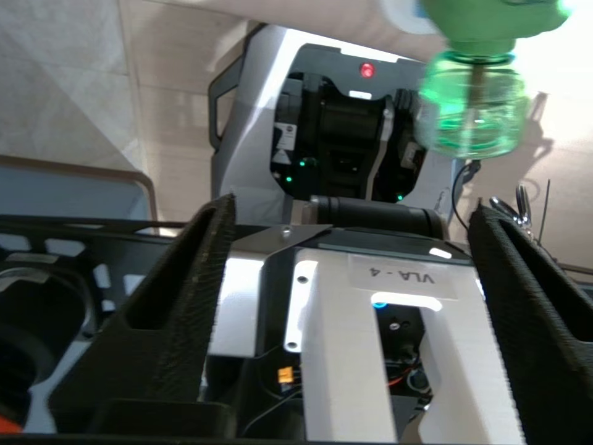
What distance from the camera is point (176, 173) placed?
4.086 feet

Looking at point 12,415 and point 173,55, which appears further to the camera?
point 173,55

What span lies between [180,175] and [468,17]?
119.5 centimetres

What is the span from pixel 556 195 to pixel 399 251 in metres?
1.03

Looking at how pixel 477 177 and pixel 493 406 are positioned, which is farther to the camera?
pixel 477 177

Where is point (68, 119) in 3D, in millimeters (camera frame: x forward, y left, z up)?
(1155, 628, 284)

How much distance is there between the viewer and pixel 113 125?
3.789 feet

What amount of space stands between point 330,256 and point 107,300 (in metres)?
0.23

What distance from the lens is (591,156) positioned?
3.530 ft

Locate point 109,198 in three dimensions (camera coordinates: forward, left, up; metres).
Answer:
(1.176, 0.530, 0.067)

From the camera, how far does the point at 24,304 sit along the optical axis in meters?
0.35

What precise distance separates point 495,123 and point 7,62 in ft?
4.16

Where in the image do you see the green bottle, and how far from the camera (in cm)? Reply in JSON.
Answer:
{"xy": [471, 105], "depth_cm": 15.7}

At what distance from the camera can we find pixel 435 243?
0.42 meters

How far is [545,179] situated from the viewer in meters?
1.13

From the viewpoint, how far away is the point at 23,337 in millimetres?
330

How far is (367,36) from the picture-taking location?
228 millimetres

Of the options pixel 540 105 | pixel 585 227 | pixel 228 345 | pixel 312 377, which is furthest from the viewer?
pixel 585 227
